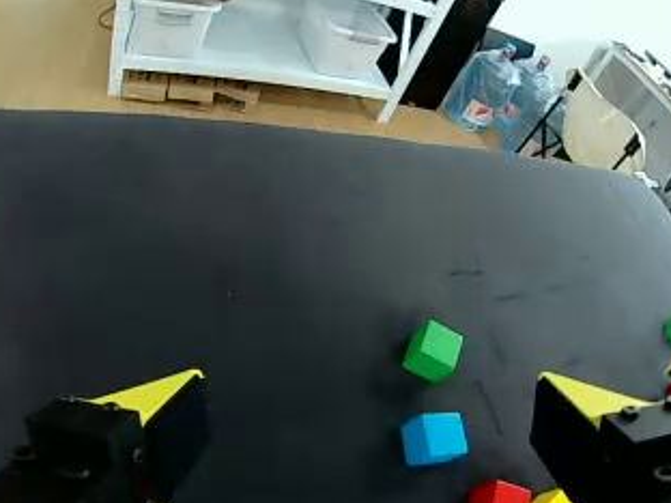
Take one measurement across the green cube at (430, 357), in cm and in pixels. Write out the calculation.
True size ≈ 4.1 cm
Opposite edges: (421, 377), (446, 327)
Apparent size = √((446 - 421)² + (377 - 327)²) = 56 px
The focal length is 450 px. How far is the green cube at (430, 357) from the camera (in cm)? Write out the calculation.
Depth = focal length · true size / apparent size = 450 · 4.1 / 56 = 32.9 cm
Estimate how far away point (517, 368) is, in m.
0.36
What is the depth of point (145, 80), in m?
1.43
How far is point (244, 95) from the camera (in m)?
1.59
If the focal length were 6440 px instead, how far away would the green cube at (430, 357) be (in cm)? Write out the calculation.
Depth = focal length · true size / apparent size = 6440 · 4.1 / 56 = 471.5 cm
